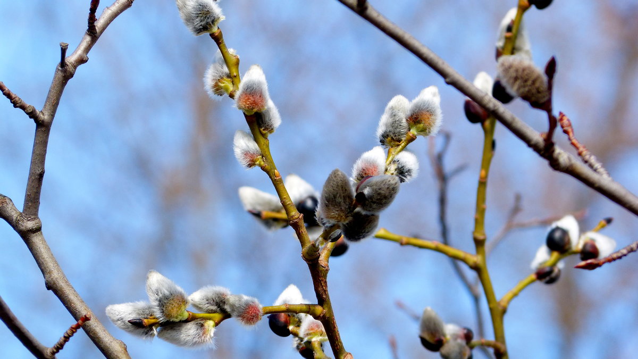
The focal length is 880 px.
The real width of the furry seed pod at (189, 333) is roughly 0.008m.
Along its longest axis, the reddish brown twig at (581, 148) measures 0.027m.
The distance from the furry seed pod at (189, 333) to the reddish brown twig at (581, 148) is 0.144m.
